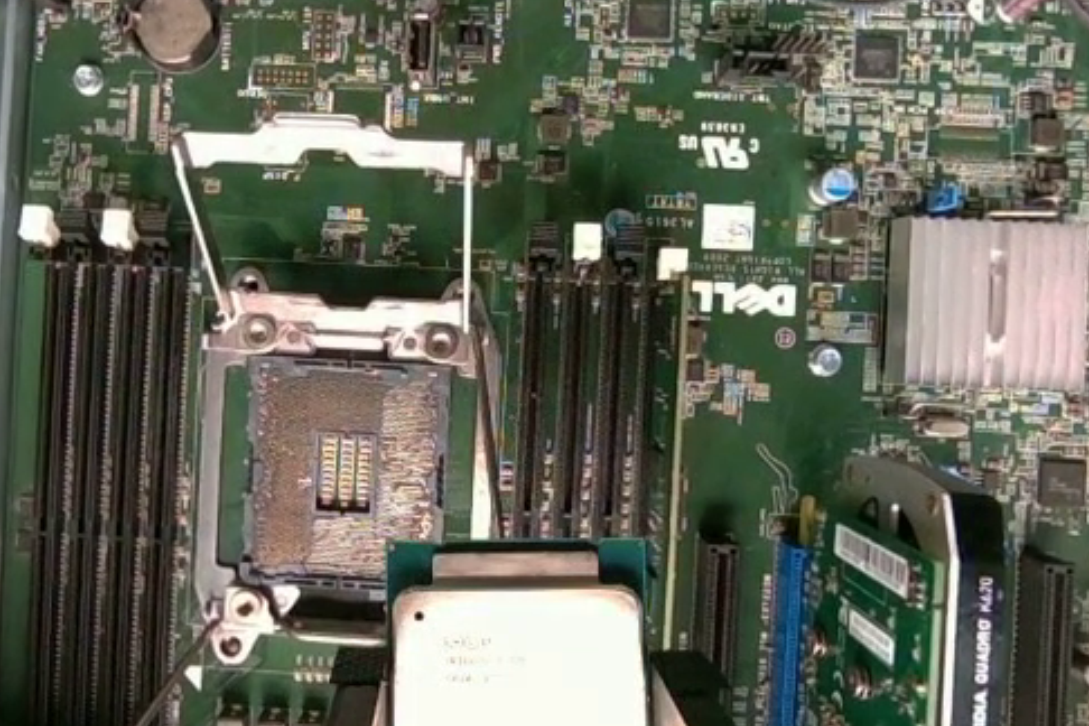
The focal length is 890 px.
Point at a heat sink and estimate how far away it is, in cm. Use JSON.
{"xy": [989, 305], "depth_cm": 21.2}
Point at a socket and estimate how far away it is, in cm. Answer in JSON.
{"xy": [339, 462], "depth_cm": 22.8}
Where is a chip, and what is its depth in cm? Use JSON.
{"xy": [518, 709], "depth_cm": 13.2}
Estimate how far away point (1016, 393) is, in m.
0.223
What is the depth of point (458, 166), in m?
0.227
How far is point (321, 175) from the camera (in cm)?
23.1
